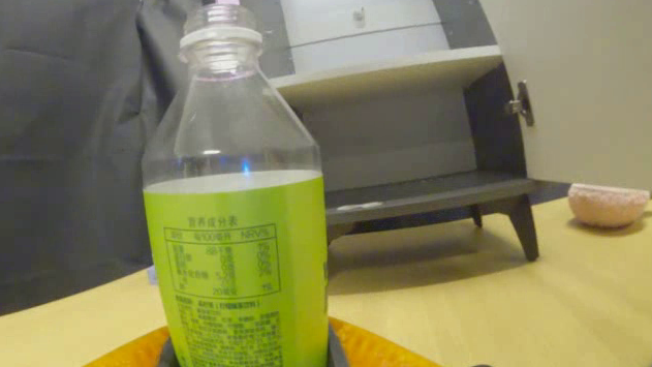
For my depth test, please say which of point (489, 120) and point (143, 140) is the farther object.
Point (143, 140)
Depth estimate for point (292, 312), please.
Approximately 3.6 inches
From the camera's point of view, is point (390, 165) more than 41 inches away? Write 1 for yes and 0 for no.
0
Give me the direct distance from point (292, 312) to point (192, 152).
Approximately 2.4 inches
